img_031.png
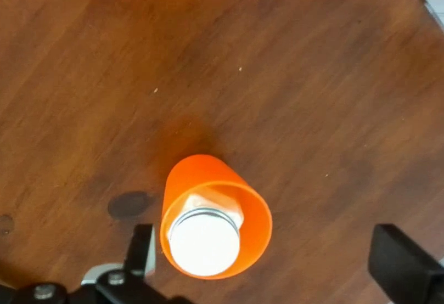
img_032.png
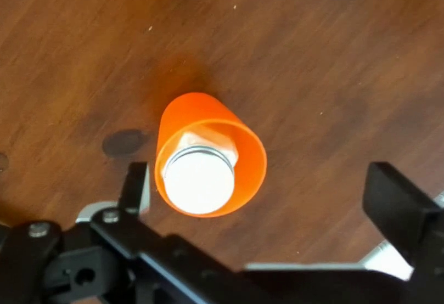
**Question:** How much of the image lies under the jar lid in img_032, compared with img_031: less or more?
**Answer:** more

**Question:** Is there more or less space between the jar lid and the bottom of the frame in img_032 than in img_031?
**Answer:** more

